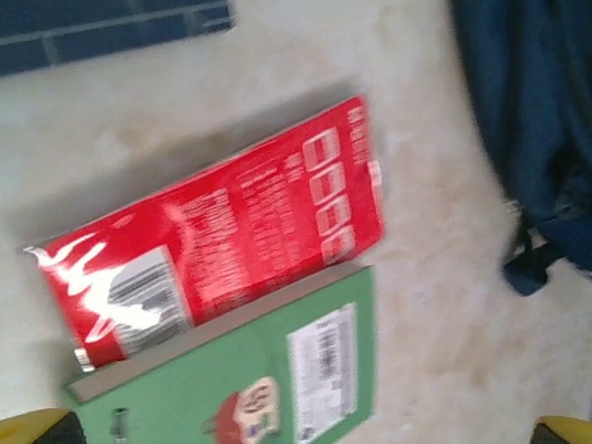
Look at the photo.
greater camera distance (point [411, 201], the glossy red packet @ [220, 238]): Point [411, 201]
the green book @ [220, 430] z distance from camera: 19.4 cm
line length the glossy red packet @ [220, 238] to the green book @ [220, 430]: 7.6 cm
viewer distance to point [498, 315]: 39.1 cm
